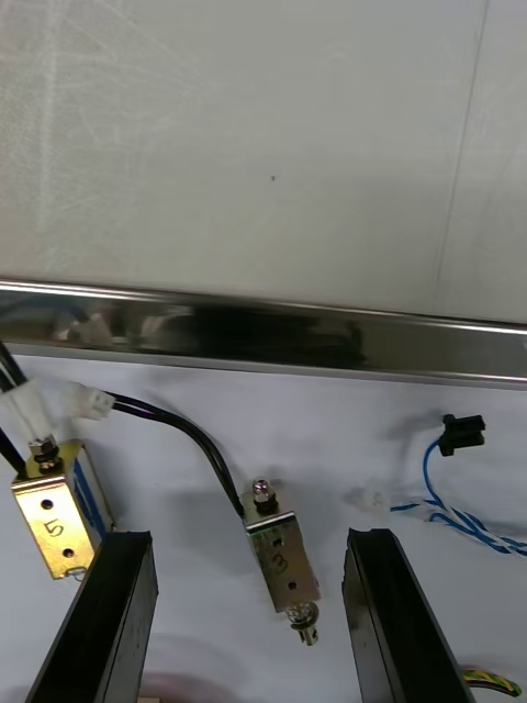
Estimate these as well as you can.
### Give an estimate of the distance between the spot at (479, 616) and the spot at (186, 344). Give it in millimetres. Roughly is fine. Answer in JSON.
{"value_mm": 137}

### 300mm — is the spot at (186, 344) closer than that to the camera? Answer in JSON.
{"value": true}

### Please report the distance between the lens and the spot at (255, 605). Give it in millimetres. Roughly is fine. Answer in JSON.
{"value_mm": 136}

